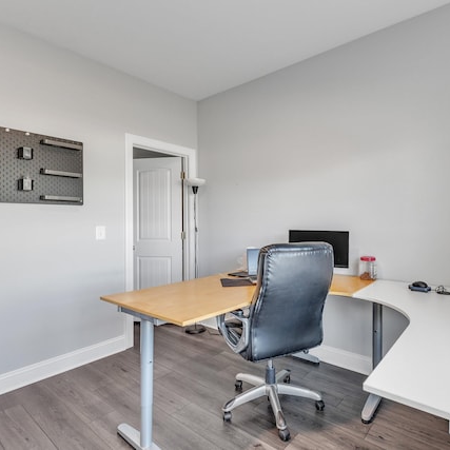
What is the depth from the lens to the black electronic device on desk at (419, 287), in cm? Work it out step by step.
Edges: (408, 285), (431, 288)
True size across the view ≈ 15.8 cm
Size in the image = √((431 - 408)² + (288 - 285)²) = 23 px
Focal length ≈ 290 px
Depth = focal length × true size / size in the image = 290 × 15.8 / 23 = 199.2 cm
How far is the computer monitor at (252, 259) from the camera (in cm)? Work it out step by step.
Edges: (252, 247), (252, 276)
True size across the view ≈ 23.3 cm
Size in the image = 276 - 247 = 29 px
Depth = focal length × true size / size in the image = 290 × 23.3 / 29 = 233.0 cm
